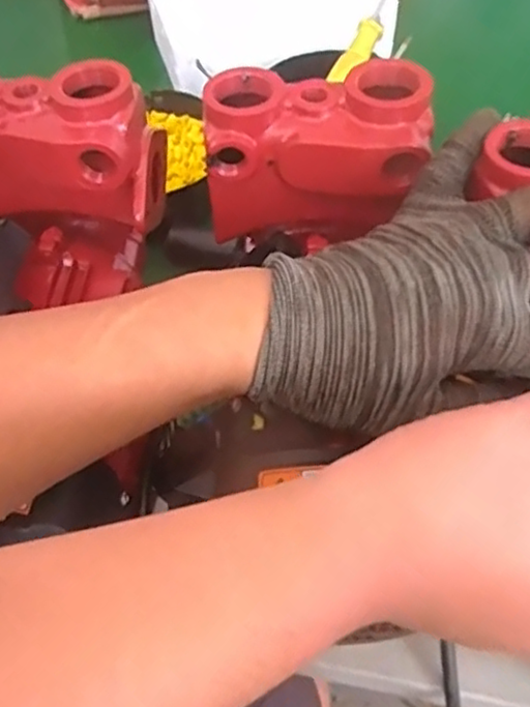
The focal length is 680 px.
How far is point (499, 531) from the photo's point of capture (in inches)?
8.37

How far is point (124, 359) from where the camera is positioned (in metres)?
0.257

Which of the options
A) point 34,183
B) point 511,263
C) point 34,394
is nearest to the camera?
point 34,394

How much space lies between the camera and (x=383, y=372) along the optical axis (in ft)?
0.867

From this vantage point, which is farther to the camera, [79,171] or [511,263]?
[79,171]

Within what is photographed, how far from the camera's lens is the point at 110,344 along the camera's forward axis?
0.846 feet

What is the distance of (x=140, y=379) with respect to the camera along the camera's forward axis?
258 millimetres

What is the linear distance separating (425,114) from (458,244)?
0.094m

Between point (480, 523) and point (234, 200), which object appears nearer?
point (480, 523)

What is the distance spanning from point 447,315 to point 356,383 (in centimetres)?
4.3

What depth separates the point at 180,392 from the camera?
269 millimetres

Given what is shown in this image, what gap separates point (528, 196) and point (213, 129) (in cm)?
15.0

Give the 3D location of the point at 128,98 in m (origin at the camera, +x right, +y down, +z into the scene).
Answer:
(-0.070, -0.131, 0.346)

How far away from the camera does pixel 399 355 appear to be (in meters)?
0.262

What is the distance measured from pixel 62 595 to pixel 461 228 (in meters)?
0.213

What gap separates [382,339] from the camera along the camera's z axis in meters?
0.263

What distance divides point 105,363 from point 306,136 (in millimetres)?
159

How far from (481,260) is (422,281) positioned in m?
0.028

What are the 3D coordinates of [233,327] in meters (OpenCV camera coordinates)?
(-0.012, -0.010, 0.264)

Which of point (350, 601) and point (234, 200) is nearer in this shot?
point (350, 601)

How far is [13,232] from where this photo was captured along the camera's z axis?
37.5 centimetres

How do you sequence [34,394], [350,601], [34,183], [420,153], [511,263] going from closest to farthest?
[350,601] → [34,394] → [511,263] → [420,153] → [34,183]

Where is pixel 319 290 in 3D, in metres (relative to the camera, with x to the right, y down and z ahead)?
(0.021, -0.025, 0.271)
